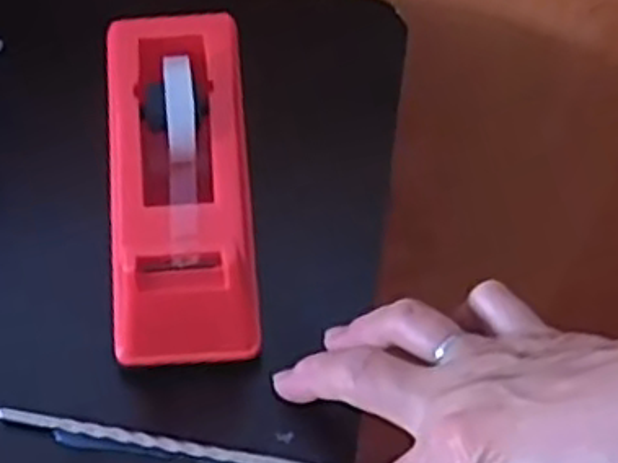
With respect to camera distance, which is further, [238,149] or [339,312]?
[339,312]

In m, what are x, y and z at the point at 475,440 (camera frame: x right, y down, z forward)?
(0.052, 0.066, 0.304)

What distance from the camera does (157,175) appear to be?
1.269 ft

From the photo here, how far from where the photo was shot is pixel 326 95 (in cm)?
51.0

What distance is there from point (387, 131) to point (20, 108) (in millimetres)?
206

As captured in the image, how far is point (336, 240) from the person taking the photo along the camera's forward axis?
0.47 m

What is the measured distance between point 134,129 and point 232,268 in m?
0.08

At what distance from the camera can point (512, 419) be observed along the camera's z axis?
11.89 inches

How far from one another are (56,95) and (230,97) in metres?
0.17

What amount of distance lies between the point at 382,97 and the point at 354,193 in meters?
0.06

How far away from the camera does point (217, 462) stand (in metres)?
0.37

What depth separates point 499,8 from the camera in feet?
1.95

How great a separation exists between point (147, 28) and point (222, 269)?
13.9 cm

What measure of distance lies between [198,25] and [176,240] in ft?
0.41

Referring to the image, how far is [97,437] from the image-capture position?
369 millimetres

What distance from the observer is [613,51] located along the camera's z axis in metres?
0.60

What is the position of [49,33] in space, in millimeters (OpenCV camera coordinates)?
(-149, -114, 539)

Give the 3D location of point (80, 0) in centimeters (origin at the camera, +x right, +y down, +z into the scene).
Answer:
(-13.2, -13.3, 54.4)

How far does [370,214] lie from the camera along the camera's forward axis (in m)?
0.47
